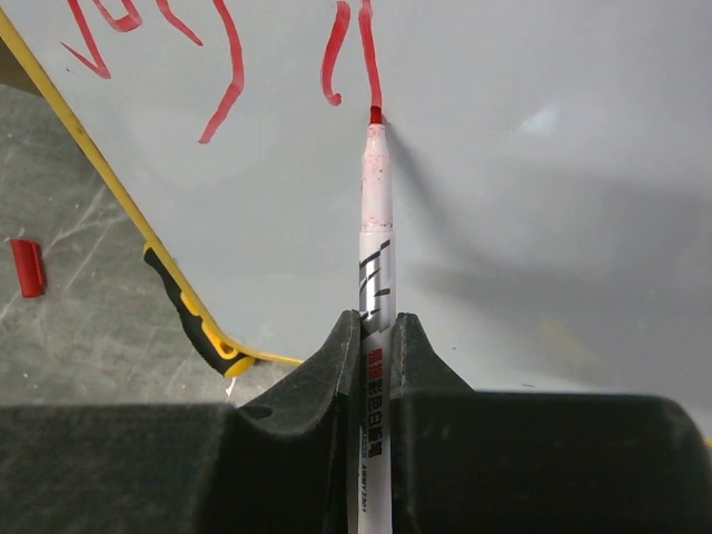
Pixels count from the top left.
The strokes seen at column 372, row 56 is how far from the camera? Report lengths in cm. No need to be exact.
12 cm

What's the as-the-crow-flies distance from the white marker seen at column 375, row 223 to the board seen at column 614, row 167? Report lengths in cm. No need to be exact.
7 cm

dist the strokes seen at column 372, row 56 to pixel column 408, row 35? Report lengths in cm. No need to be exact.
1 cm

